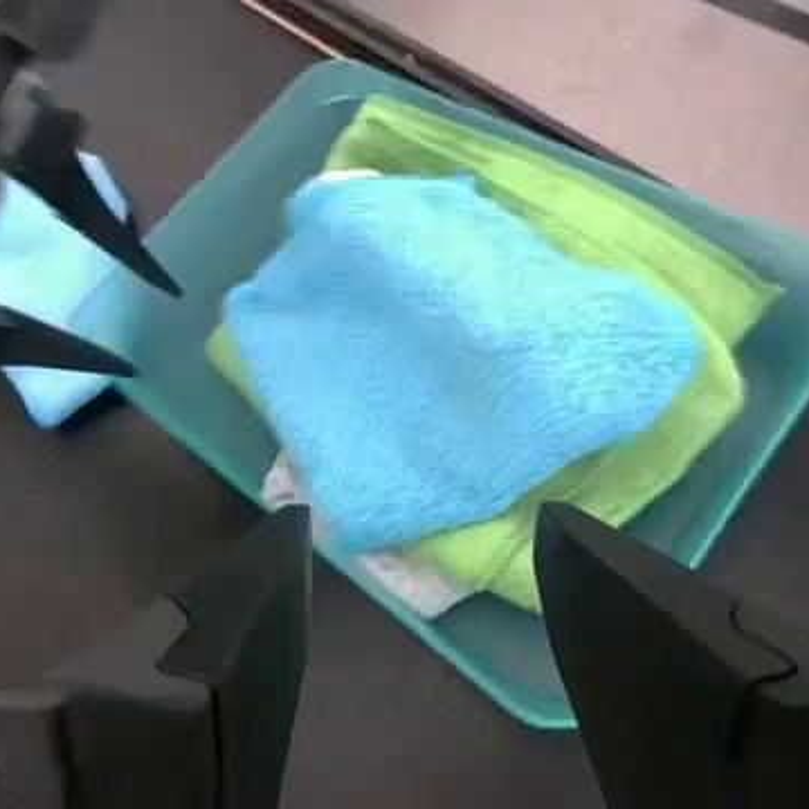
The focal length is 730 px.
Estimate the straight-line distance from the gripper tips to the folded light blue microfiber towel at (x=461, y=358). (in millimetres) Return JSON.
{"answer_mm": 153}
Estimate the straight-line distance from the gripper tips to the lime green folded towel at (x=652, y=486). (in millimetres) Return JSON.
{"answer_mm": 168}
